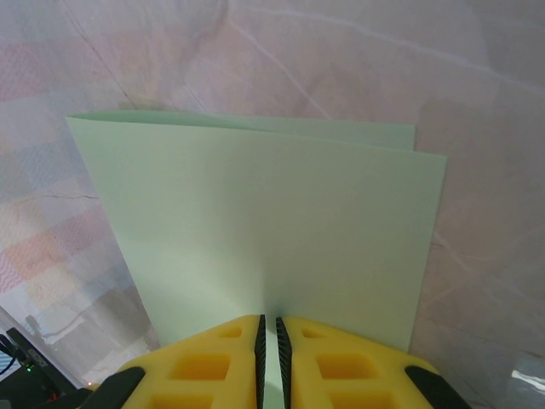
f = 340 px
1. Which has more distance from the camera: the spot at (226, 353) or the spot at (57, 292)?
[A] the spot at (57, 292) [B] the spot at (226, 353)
[A] the spot at (57, 292)
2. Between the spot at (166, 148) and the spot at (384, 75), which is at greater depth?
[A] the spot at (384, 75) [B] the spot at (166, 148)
[B] the spot at (166, 148)
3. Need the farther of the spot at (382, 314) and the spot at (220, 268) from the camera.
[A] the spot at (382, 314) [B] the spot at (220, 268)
[B] the spot at (220, 268)
